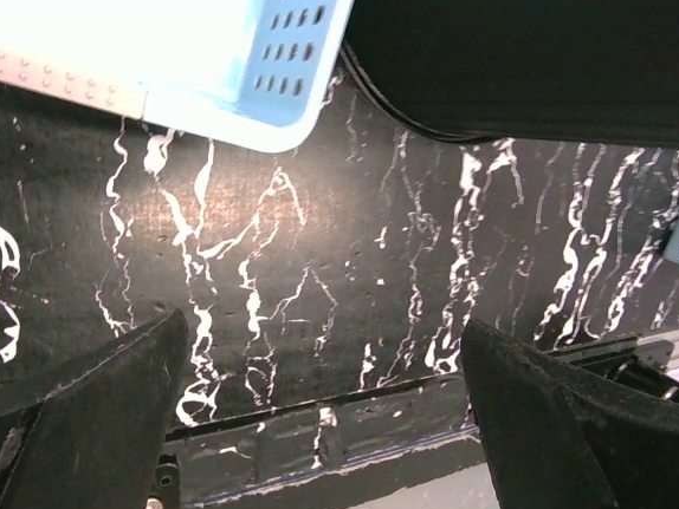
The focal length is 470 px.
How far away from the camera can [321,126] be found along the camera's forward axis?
0.283m

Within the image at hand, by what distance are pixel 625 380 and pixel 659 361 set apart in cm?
10.4

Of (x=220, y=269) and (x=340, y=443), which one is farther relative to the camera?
(x=340, y=443)

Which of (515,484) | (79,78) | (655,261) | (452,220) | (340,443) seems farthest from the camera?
(655,261)

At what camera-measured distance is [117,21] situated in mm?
217

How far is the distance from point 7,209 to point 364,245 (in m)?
0.210

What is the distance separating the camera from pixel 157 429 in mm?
122

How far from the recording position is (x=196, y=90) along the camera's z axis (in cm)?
24.3

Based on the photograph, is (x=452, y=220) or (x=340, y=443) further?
(x=340, y=443)

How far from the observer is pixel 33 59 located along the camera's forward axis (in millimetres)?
140

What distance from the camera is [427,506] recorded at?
47.8 cm

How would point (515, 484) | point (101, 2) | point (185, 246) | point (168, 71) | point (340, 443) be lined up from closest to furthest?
point (515, 484) → point (101, 2) → point (168, 71) → point (185, 246) → point (340, 443)

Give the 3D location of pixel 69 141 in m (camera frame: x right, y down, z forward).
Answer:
(-0.133, -0.056, 0.224)

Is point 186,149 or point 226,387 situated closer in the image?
point 186,149

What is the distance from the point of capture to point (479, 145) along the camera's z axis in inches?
13.53

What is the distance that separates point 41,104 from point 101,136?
0.028 meters

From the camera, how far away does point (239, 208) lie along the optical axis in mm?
276

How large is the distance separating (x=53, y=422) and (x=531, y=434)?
9.2cm

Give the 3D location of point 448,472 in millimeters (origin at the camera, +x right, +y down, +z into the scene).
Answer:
(113, 225, 472)

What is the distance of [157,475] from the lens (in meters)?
0.314

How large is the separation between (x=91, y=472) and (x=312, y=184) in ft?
0.741

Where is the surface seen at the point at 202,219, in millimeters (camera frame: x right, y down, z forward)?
(-80, -21, 268)

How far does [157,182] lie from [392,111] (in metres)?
0.149
